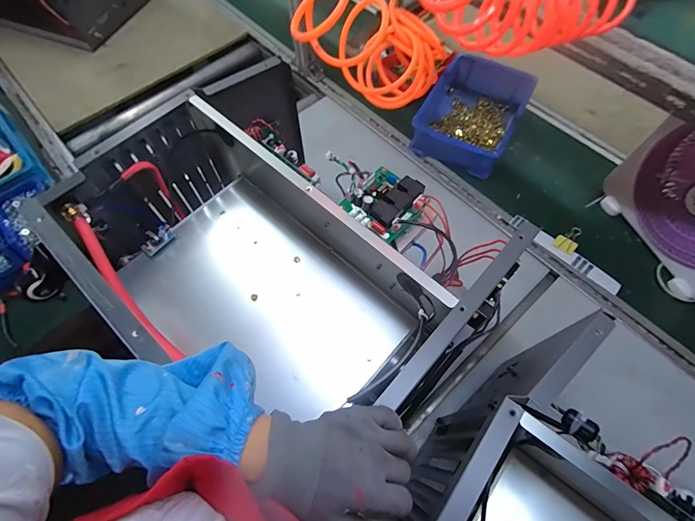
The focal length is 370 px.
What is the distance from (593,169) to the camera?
2.960ft

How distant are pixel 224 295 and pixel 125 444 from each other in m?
0.37

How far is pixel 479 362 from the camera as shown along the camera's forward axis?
2.279ft

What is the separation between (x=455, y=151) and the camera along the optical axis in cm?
84.2

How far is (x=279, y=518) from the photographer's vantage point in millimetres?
315

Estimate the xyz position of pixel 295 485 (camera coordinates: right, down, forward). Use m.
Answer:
(-0.041, 0.179, 0.291)

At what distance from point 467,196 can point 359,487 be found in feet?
2.35

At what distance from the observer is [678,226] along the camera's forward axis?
70.2 centimetres

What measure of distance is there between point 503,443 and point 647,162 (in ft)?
2.27

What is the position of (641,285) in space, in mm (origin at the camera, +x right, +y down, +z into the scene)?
(615, 51, 767)

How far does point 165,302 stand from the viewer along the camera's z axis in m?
0.63

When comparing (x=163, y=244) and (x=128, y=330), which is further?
(x=163, y=244)

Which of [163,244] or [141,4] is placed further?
[141,4]

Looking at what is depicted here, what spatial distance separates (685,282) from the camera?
72.4cm

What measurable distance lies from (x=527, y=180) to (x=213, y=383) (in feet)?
2.76

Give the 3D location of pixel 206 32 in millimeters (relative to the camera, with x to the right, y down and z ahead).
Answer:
(-462, -749, 1204)

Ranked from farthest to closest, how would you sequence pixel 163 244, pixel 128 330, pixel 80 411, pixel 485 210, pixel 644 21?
pixel 485 210 > pixel 163 244 > pixel 644 21 > pixel 128 330 > pixel 80 411

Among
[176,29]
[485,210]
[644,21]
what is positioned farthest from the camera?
[176,29]

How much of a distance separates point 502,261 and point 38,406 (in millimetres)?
451

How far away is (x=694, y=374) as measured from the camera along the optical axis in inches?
26.25

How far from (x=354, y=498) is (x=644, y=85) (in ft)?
1.96

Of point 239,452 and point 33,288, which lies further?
point 33,288

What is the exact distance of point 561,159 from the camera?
0.92m
